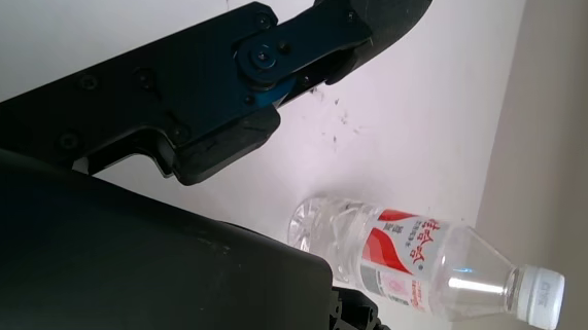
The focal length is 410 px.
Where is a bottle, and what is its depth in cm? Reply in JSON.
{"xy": [427, 264], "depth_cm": 22.8}
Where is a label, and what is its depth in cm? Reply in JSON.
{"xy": [403, 244], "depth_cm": 24.1}
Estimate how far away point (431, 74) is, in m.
0.453
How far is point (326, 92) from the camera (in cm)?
31.2
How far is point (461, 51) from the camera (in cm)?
51.2
